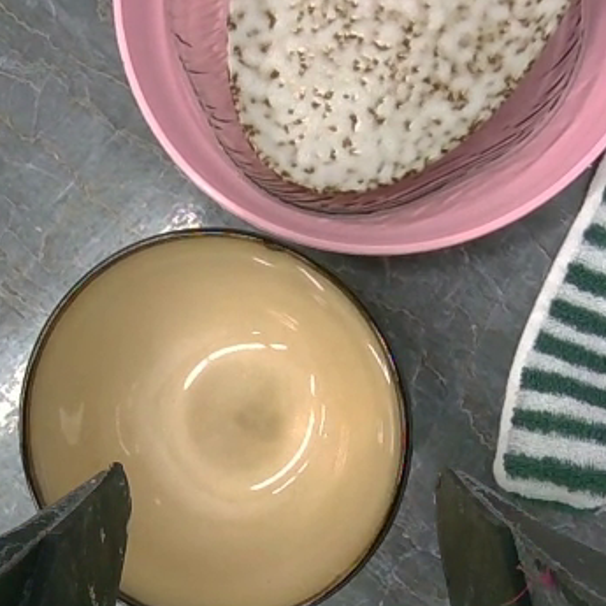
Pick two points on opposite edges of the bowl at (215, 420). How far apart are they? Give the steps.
Real span ≈ 12.9 cm
Edge pixels: (86, 274), (351, 577)
Span in the image = √((351 - 86)² + (577 - 274)²) = 403 px
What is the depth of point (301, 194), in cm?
26.1
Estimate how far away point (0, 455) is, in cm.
30.0
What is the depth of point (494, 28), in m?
0.239
